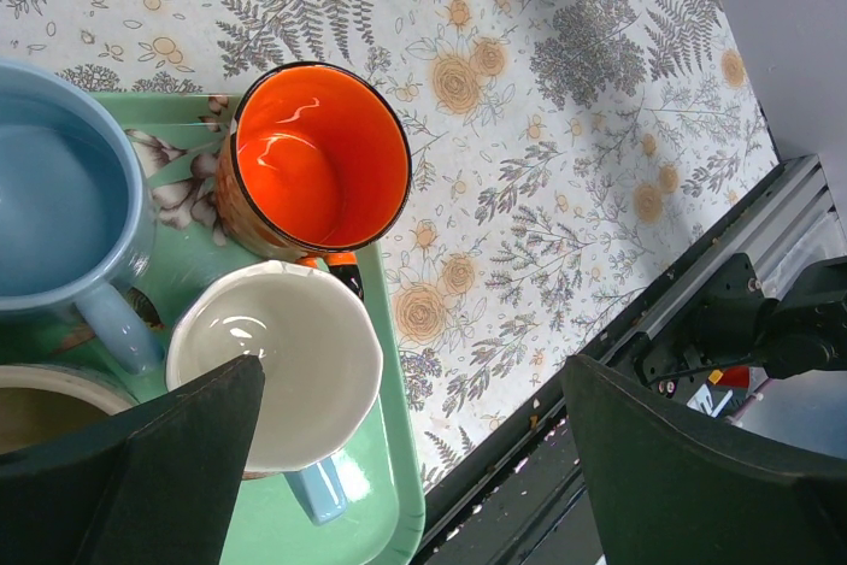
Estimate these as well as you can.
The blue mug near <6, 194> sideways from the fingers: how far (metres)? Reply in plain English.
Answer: The lateral shift required before the jaws line up with the blue mug near <6, 194> is 0.198 m left.
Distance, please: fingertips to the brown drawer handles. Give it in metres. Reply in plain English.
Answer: I can't spot any brown drawer handles.
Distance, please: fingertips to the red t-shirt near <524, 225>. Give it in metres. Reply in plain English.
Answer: This photo doesn't show any red t-shirt.
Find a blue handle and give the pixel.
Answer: <318, 492>
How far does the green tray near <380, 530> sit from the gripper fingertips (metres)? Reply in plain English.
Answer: The distance from the fingertips to the green tray near <380, 530> is 0.233 m.
